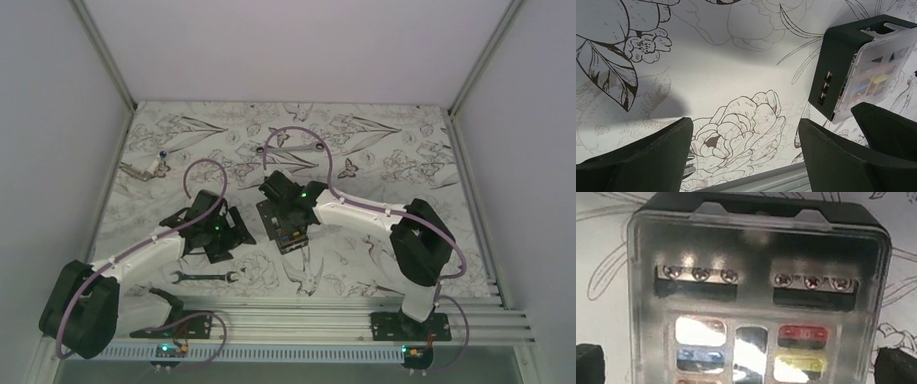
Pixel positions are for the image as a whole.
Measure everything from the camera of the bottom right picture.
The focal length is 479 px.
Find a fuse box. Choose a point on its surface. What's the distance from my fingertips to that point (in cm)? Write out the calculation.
Where the fingertips would meet: at (727, 357), depth ≈ 14.9 cm
Fuse box: at (757, 323), depth ≈ 16.4 cm
Forward = object depth - fingertip depth = 16.4 - 14.9 = 1.5 cm
Right of the fingertips ≈ 1.0 cm
Down from the fingertips ≈ -1.0 cm
Distance = √(forward² + right² + down²) = √(1.5² + 1.0² + (-1.0)²) = 2.1 cm
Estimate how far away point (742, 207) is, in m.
0.16
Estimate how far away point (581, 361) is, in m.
0.13
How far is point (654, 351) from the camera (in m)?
0.17
